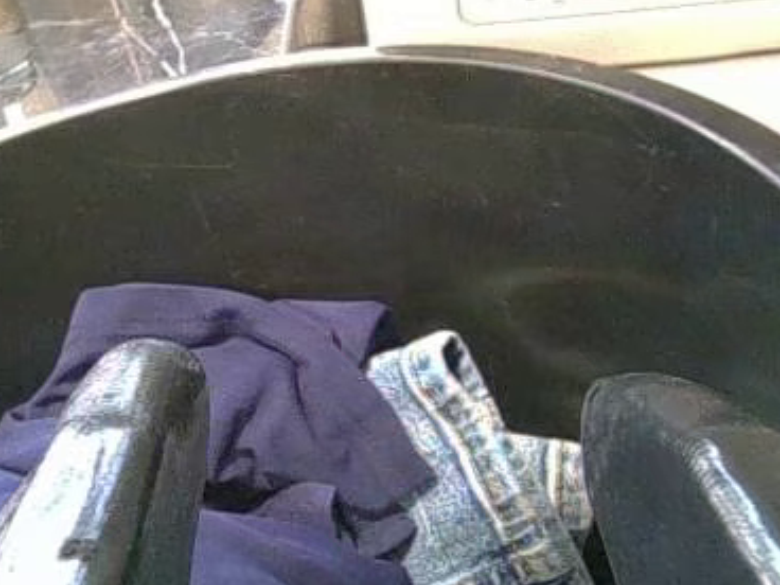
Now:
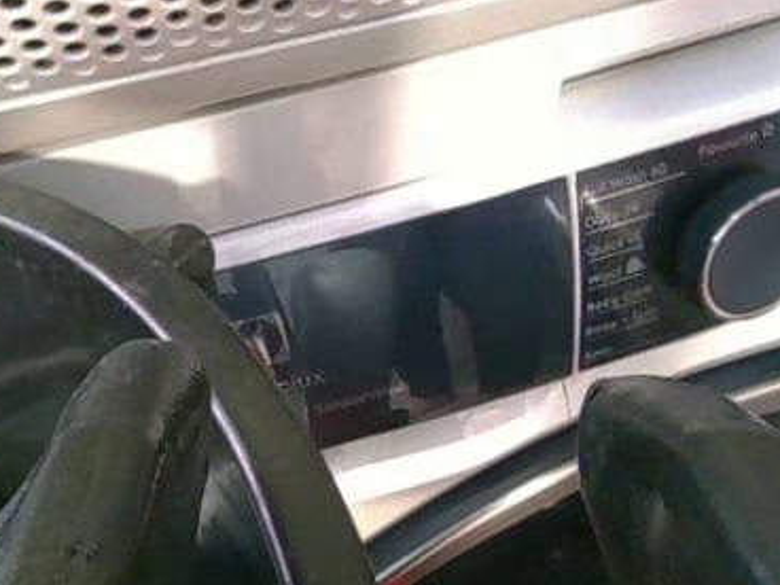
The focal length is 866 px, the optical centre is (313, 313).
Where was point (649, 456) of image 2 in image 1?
on the gripper
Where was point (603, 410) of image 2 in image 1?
on the gripper
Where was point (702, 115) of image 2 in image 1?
out of view
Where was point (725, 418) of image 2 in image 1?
on the gripper
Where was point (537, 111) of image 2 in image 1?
out of view
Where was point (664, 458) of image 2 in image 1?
on the gripper
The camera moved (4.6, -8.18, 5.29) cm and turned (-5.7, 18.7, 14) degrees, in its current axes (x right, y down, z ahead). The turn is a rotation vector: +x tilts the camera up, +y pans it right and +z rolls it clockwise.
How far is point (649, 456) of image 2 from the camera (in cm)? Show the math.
In image 1: it moves with the camera, so can't triangulate
Estimated depth ≈ 8.2 cm
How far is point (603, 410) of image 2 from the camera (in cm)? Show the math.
In image 1: it moves with the camera, so can't triangulate
Estimated depth ≈ 9.5 cm
